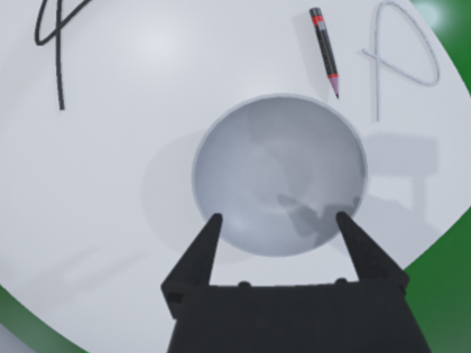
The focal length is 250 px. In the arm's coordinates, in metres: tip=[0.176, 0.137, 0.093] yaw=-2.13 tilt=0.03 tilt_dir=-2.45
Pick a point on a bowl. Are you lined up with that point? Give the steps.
Bowl: at (279, 174)
Spot straight below the gripper: (271, 166)
Gap right in the picture ≈ 0.008 m
Gap up in the picture ≈ -0.009 m
Picture right, in the arm's axes = (cos(yaw), sin(yaw)) = (cos(-2.13), sin(-2.13)) = (-0.531, -0.848)
Picture up, in the arm's axes = (-sin(yaw), cos(yaw)) = (0.848, -0.531)
Move = gap right * picture right + gap up * picture up = 0.008 * (-0.531, -0.848) + (-0.009) * (0.848, -0.531) = (-0.012, -0.002) m
Goal = tip + move = (0.176, 0.137) + (-0.012, -0.002) = (0.164, 0.135) m
Distance to move = sqrt((-0.012)^2 + (-0.002)^2) = 0.012 m
Lined up (within 0.02 m)? 0.012 < 0.02, so yes
